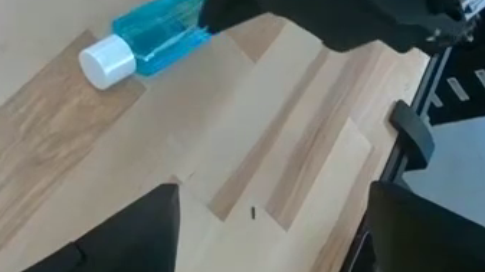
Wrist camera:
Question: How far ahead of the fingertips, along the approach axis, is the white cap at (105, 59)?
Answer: Approx. 134 mm.

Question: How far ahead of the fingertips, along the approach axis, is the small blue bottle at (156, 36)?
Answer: Approx. 158 mm.

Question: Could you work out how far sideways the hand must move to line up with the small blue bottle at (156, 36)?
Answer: Best guess: 55 mm left.

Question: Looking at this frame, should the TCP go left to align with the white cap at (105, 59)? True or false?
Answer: True

